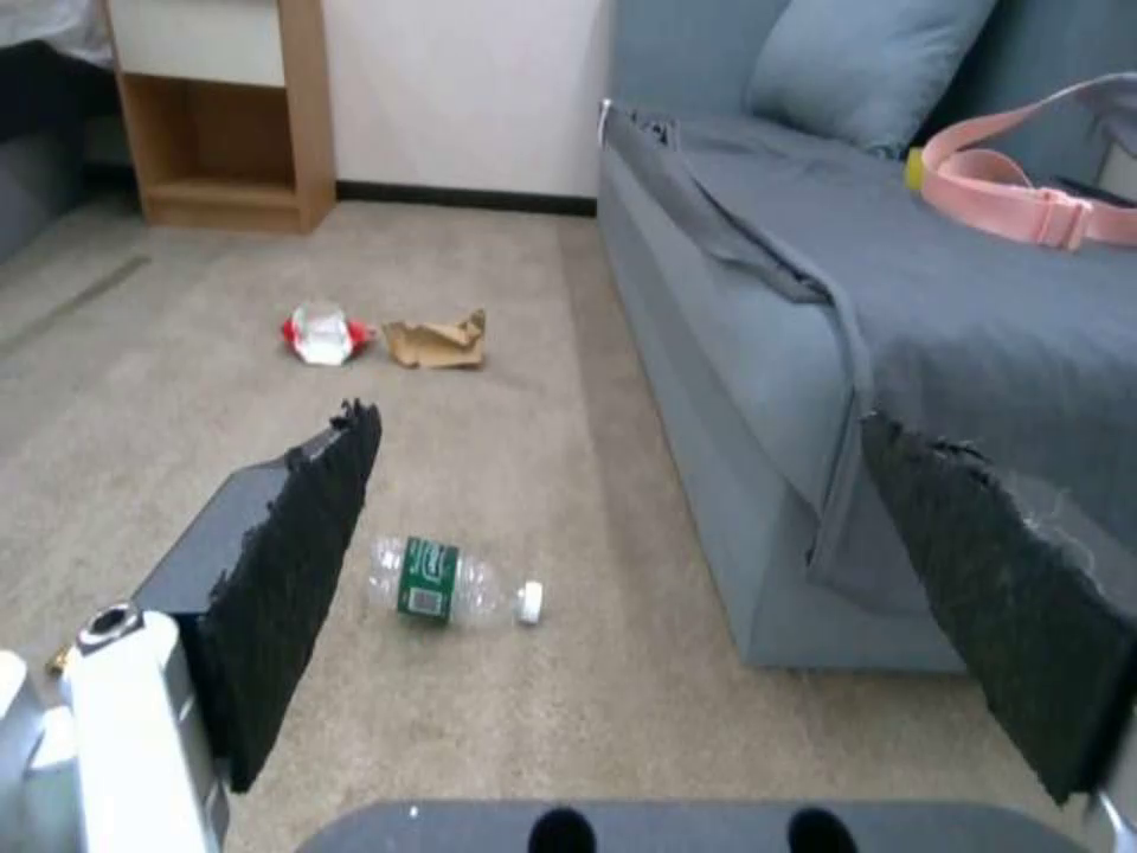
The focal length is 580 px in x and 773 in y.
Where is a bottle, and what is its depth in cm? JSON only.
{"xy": [424, 578], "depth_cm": 56.7}
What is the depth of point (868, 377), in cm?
40.1
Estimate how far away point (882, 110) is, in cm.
103.1
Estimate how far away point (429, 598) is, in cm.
56.9
